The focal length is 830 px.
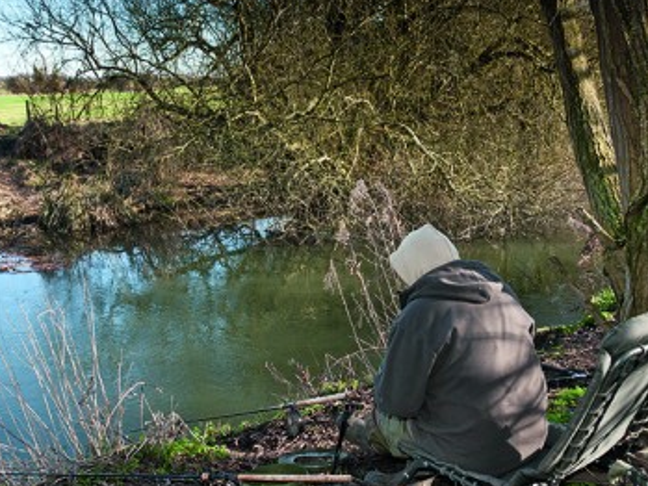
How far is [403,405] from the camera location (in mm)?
3401

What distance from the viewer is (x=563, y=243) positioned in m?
13.8

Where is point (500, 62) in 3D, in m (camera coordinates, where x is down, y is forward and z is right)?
(-2.59, 12.45, 2.50)

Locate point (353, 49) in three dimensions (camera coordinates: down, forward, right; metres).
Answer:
(-2.68, 11.81, 0.39)

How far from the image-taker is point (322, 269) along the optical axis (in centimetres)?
1276

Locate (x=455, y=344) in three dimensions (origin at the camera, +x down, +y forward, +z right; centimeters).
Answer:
(40, 329, 51)

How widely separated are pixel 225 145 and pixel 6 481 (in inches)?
352

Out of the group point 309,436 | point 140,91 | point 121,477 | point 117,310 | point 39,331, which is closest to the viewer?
point 121,477

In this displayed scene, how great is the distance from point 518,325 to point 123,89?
34.6 feet

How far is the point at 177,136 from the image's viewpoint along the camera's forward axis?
42.6 ft

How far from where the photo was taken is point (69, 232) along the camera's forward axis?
1551 cm

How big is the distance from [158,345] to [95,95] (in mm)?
5726

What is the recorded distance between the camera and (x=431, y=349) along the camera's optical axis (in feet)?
10.8

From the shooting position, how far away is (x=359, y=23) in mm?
11647

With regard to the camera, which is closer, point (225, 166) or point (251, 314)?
point (251, 314)

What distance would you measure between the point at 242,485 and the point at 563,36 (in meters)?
3.24

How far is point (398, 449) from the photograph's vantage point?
376 cm

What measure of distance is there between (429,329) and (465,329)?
5.3 inches

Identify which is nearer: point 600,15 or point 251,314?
point 600,15

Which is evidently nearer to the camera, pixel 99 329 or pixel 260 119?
pixel 99 329

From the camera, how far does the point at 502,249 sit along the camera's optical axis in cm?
1353

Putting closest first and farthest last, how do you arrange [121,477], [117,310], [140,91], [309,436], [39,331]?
[121,477] → [309,436] → [39,331] → [117,310] → [140,91]

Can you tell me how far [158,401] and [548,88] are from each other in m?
8.23
